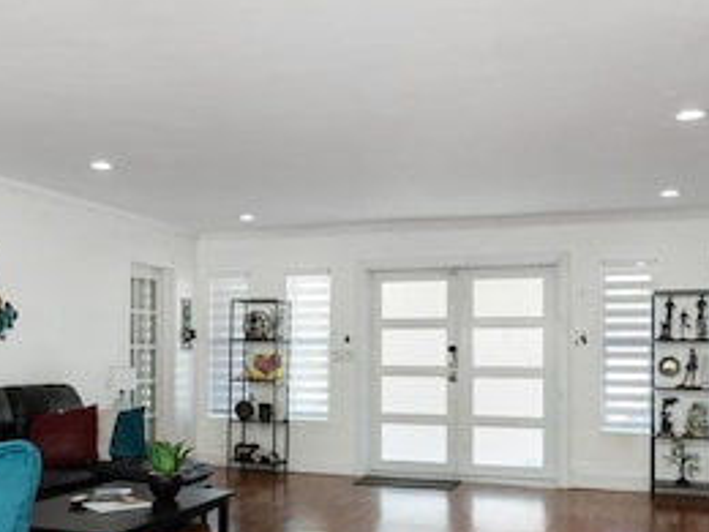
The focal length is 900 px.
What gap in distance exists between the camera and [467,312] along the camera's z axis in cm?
870

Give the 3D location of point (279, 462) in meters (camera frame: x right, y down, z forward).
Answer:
(-0.77, 2.00, 9.00)

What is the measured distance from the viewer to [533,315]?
8531mm

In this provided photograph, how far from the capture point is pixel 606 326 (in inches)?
324

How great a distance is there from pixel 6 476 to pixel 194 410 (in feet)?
22.5

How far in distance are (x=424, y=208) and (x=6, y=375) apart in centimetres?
365

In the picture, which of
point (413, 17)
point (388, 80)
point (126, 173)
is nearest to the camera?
point (413, 17)

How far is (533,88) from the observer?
435 cm

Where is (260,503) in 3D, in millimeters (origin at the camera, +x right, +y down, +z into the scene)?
(-766, 1921, 7130)

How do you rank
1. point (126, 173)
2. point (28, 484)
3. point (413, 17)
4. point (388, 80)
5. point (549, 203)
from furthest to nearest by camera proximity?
point (549, 203) → point (126, 173) → point (388, 80) → point (413, 17) → point (28, 484)

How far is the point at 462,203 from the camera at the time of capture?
7.54 meters

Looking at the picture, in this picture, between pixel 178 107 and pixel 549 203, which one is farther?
pixel 549 203

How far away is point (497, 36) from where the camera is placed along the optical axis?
365 cm

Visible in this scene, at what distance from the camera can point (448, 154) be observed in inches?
224

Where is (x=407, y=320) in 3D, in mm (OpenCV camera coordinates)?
(502, 549, 8890)

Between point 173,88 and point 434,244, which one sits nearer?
point 173,88

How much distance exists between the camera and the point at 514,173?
632 cm

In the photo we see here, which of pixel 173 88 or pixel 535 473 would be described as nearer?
pixel 173 88

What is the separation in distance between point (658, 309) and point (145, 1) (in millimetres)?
6111

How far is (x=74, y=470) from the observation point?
18.8ft

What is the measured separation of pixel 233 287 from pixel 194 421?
1450mm

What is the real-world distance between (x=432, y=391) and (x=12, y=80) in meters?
5.60

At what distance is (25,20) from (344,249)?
577 centimetres
